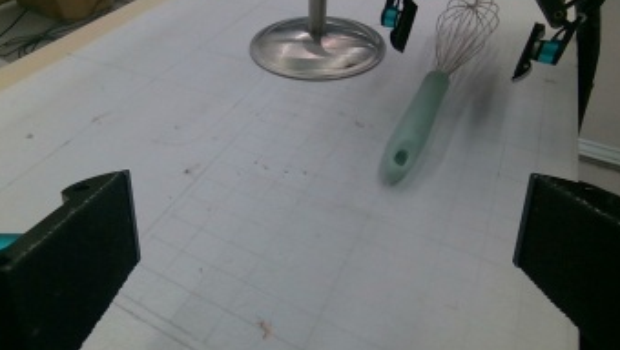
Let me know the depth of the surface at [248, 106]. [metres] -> 0.359 m
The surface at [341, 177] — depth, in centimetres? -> 29.5 cm
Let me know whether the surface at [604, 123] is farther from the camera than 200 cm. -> no
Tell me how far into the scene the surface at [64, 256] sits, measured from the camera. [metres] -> 0.063 m
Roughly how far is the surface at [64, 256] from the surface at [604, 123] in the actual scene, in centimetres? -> 164.6 cm
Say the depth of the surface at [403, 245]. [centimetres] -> 25.2 cm
